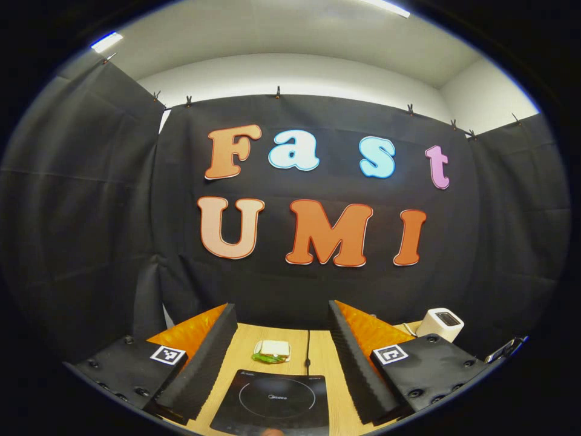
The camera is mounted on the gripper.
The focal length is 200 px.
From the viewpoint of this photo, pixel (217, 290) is 88.1 cm away.
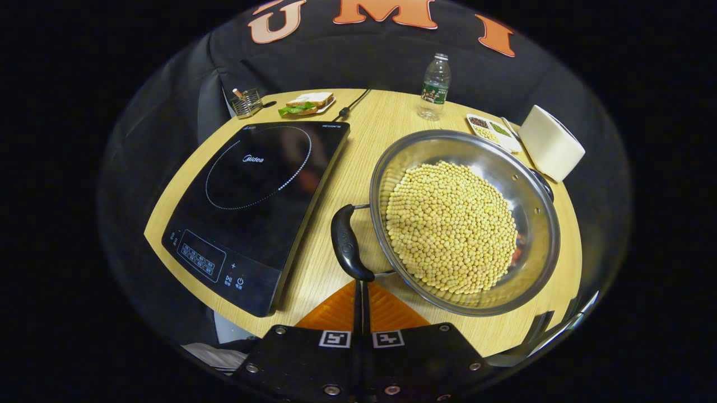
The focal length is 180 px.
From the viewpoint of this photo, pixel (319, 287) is 18.4 cm away.
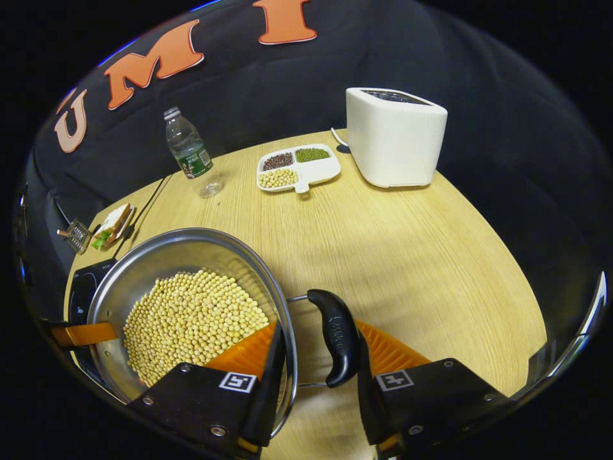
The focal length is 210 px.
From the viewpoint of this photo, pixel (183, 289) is 20.1 cm away.
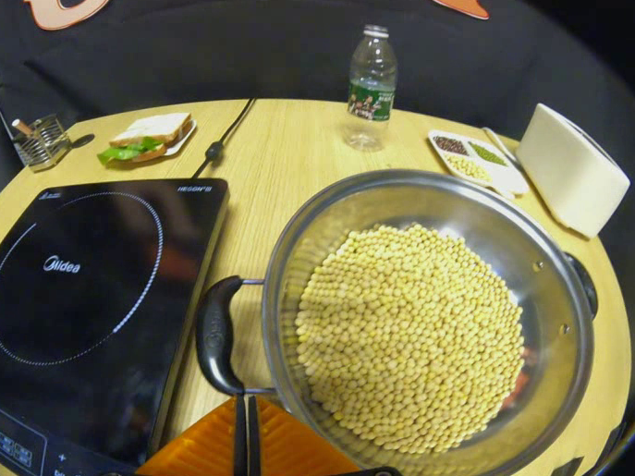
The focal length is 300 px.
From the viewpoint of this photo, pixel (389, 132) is 46.7 cm away.
